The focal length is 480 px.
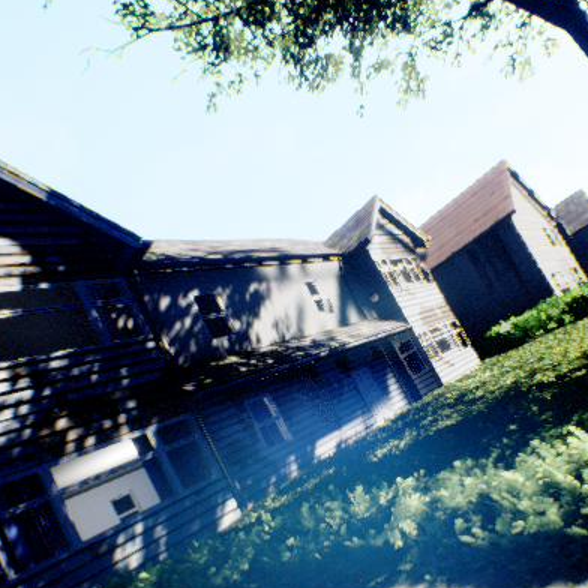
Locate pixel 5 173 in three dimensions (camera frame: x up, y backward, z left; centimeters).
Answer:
(228, -1087, 570)

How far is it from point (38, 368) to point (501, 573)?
8.88 meters

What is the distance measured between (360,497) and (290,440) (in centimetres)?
951

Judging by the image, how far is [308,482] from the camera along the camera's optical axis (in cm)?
1019

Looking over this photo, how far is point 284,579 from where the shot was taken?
4.88 m

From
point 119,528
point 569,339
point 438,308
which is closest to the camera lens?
point 119,528

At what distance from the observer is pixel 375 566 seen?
4.16 metres

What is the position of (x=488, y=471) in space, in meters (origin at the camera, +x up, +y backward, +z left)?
(-1.45, -3.58, -1.58)

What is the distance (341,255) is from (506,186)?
16413 millimetres

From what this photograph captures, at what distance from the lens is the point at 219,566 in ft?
17.5

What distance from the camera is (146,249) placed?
12.1 meters

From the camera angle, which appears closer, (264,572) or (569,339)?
(264,572)

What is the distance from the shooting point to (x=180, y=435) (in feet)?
34.5

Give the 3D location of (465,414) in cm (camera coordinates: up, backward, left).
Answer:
(-240, -892, -340)

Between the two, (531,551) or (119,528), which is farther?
(119,528)

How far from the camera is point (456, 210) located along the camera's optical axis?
112 feet

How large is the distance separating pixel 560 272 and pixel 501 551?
3133cm

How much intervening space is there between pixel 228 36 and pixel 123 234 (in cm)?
976

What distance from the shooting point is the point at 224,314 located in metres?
14.8

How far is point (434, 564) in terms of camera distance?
362cm

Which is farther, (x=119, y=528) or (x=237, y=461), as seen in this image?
(x=237, y=461)

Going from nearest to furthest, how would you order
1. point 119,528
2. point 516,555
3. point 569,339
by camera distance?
point 516,555
point 119,528
point 569,339

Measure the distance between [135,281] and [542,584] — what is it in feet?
39.2
